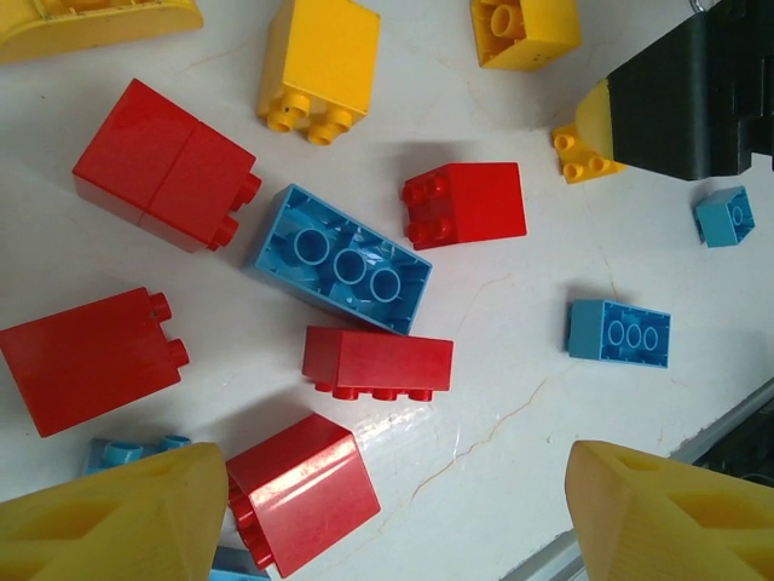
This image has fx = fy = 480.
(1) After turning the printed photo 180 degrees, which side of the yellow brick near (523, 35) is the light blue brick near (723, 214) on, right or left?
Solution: left
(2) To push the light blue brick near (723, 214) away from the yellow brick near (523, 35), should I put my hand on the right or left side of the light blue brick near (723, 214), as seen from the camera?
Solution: left
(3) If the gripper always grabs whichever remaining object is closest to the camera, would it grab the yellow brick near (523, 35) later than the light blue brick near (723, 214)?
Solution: no
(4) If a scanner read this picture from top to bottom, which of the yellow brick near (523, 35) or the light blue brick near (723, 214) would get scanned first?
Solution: the yellow brick
